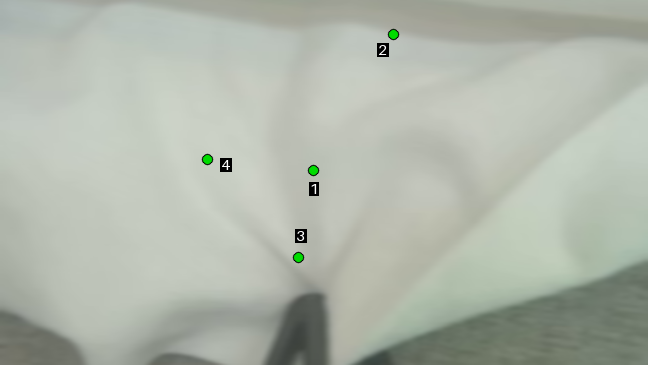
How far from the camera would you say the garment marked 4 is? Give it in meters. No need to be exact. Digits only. 0.10
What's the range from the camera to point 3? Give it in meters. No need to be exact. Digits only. 0.10
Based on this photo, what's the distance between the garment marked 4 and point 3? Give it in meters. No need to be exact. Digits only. 0.02
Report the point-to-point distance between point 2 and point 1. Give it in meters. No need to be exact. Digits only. 0.03
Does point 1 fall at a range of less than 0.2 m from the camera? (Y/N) Y.
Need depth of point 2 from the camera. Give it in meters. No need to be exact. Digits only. 0.11
